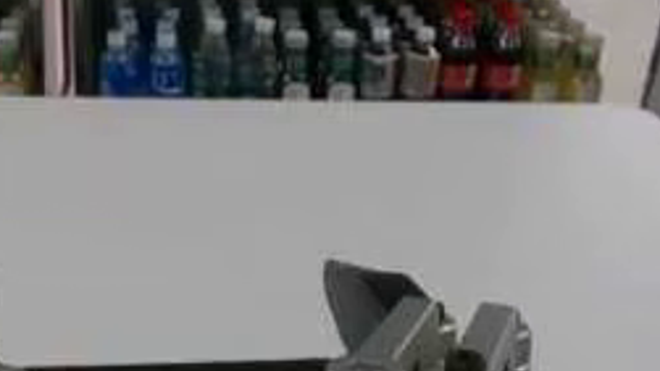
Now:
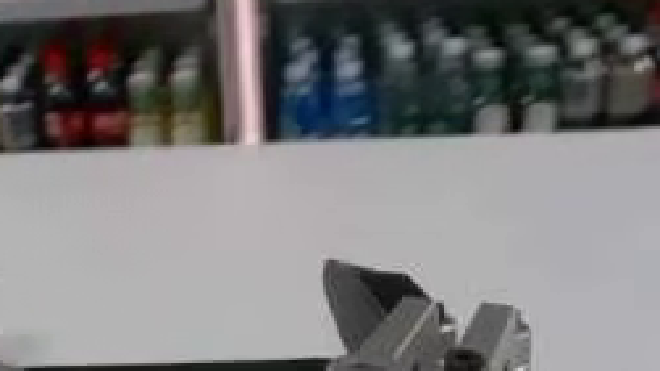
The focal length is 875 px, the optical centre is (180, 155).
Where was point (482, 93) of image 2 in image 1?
[289, 71]
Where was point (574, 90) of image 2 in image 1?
[372, 73]
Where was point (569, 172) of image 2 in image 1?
[270, 134]
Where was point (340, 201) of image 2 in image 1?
[63, 150]
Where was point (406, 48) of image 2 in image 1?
[221, 24]
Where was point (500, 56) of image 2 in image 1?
[308, 37]
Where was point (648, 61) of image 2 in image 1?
[435, 51]
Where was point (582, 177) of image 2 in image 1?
[279, 139]
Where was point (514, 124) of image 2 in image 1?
[317, 102]
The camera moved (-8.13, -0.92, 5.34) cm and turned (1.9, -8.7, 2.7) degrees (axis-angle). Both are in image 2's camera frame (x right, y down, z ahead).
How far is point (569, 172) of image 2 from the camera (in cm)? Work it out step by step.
Same point in image 1: (270, 134)
Lens distortion: small
Without the rotation = (270, 134) rotated by (-1.9, 8.7, -2.7) degrees = (407, 155)
Shift in x = 407 - 569 = -162 px
Pixels from centre = 407 - 180 = 227 px
Depth = (focal length * move right - pixels from centre * move ahead) / shift = (875 * (-8.13) - 227 * 5.34) / (-162) = (-7113.75 - 1212.18) / (-162) = -8325.93 / (-162) = 51.4 cm
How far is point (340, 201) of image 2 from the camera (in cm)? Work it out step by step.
Same point in image 1: (63, 150)
Lens distortion: small
Without the rotation = (63, 150) rotated by (-1.9, 8.7, -2.7) degrees = (197, 181)
Shift in x = 197 - 340 = -143 px
Pixels from centre = 197 - 180 = 17 px
Depth = (focal length * move right - pixels from centre * move ahead) / shift = (875 * (-8.13) - 17 * 5.34) / (-143) = (-7113.75 - 90.78) / (-143) = -7204.53 / (-143) = 50.4 cm
